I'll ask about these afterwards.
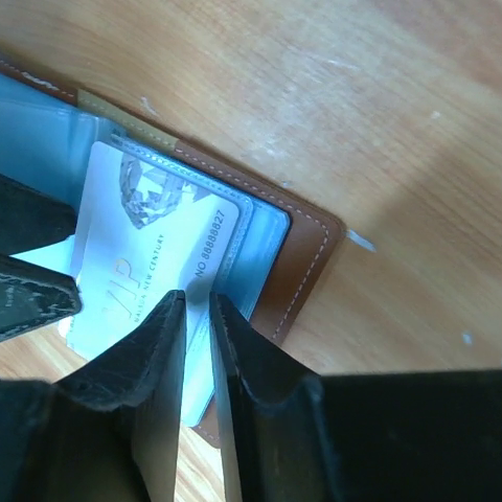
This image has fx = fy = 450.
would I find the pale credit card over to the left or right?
left
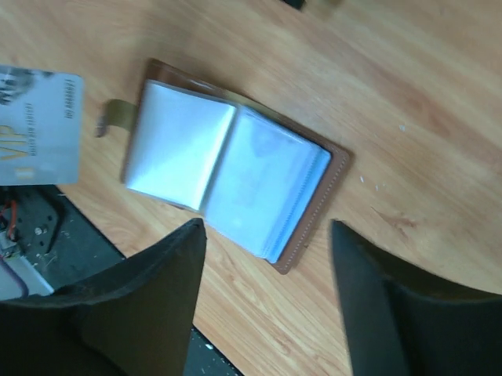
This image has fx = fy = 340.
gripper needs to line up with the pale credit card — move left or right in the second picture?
left
